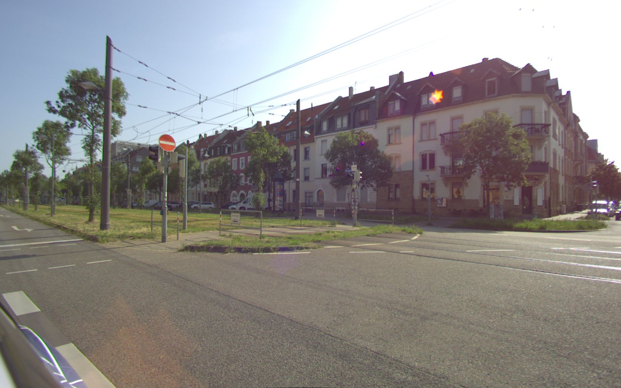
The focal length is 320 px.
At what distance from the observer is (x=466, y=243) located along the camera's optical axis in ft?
33.2

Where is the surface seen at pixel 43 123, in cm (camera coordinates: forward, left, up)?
(2710, 2198, 563)

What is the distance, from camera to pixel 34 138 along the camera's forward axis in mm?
26669

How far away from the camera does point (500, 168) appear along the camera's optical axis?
80.9 ft

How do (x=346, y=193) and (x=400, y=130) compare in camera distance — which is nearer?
(x=400, y=130)

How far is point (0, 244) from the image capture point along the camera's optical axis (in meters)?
10.7

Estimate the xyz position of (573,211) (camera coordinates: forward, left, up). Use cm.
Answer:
(4573, -3791, -264)

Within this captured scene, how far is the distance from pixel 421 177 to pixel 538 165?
36.4 ft

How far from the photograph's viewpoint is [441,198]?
35.5 metres

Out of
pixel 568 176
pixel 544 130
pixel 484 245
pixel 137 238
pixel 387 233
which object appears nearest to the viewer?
pixel 484 245

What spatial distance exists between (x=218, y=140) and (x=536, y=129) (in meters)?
64.1

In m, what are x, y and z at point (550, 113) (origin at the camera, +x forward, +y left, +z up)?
(33.29, -25.20, 8.03)

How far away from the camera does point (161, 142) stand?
1080cm

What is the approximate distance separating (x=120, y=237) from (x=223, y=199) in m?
57.8

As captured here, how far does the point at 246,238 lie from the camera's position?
10889mm

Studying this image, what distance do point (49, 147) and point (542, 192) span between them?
145ft

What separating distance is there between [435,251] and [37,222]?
23.7 meters

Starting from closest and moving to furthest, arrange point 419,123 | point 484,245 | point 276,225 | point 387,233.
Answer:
point 484,245 → point 387,233 → point 276,225 → point 419,123

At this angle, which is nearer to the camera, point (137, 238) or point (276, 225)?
point (137, 238)

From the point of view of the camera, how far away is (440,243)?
1010 centimetres

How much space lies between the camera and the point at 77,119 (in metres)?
17.1

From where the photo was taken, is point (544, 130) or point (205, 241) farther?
point (544, 130)

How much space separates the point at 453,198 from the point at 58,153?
37.5 meters
